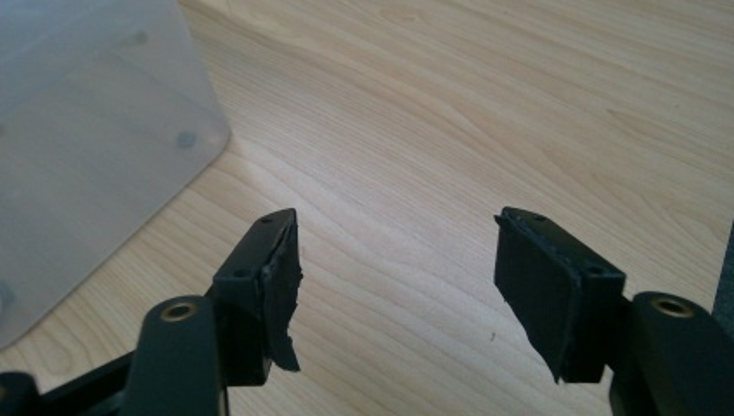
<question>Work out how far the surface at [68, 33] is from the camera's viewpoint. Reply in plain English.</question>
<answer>Depth: 124 millimetres.</answer>
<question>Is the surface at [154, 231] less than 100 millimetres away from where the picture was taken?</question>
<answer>No.</answer>
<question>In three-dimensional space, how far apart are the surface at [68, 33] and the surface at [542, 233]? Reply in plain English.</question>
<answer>Roughly 157 millimetres.</answer>
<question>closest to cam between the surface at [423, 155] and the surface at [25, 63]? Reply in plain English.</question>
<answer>The surface at [25, 63] is closer.</answer>
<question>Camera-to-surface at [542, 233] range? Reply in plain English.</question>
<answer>Maybe 83 millimetres.</answer>
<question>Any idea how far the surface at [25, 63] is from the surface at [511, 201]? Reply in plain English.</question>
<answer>Close to 213 millimetres.</answer>
